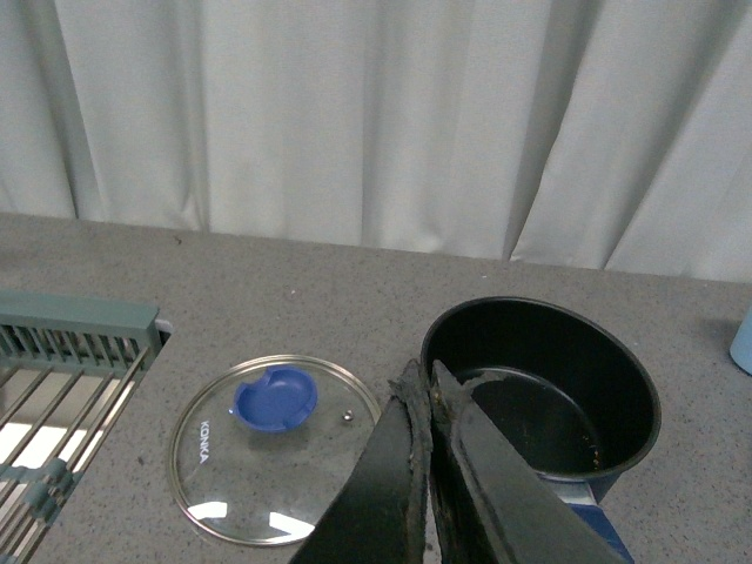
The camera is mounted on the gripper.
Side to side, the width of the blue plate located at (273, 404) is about 6 centimetres.
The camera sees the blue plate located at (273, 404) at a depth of 35 centimetres.
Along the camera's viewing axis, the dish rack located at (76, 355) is 51 centimetres out.
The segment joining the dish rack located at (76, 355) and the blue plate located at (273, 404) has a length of 30 centimetres.
